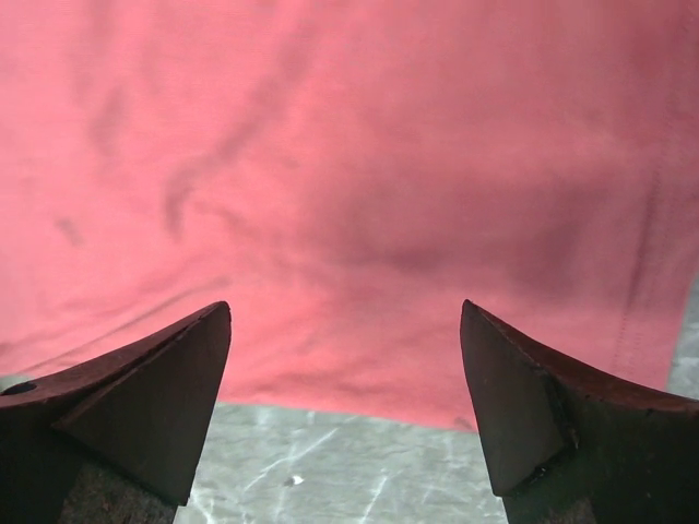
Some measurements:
Prompt: Guess how far the point at (682, 91) is from the lens. Measure in mm.
Response: Approximately 132 mm

Prompt: Guess how far the point at (24, 228) is from the lens. Measure in mm.
Response: Approximately 221 mm

Prompt: Which is closer to where the photo was taken from, the point at (487, 75) or the point at (223, 392)?
Response: The point at (487, 75)

